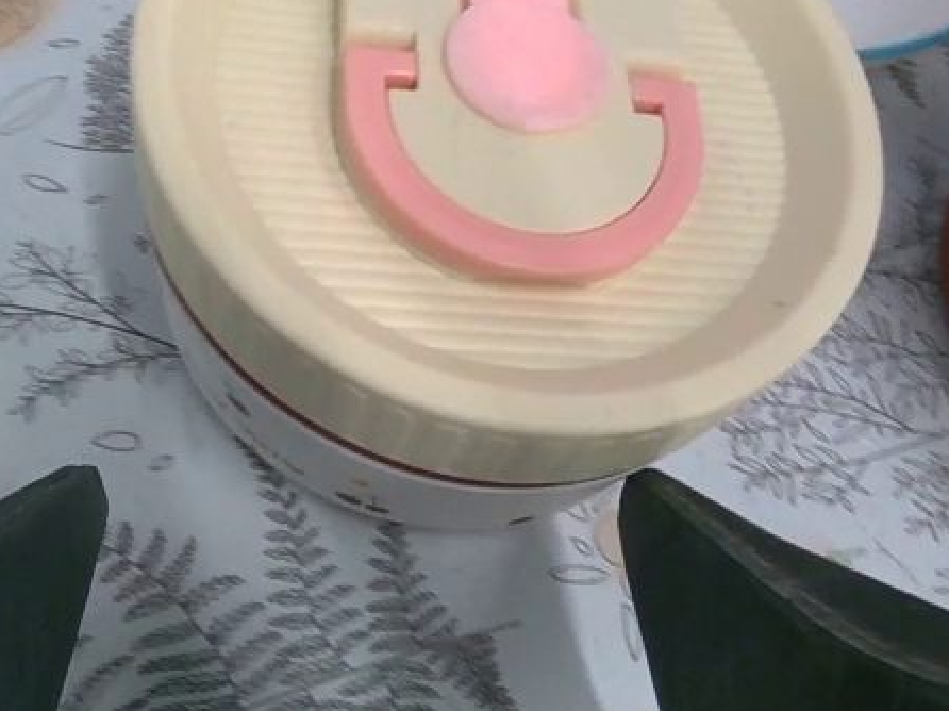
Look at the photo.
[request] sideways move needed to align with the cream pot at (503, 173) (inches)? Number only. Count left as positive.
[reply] -0.8
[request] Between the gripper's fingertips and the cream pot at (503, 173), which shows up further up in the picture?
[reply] the cream pot at (503, 173)
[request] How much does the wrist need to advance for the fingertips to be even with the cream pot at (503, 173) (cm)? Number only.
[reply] 2.2
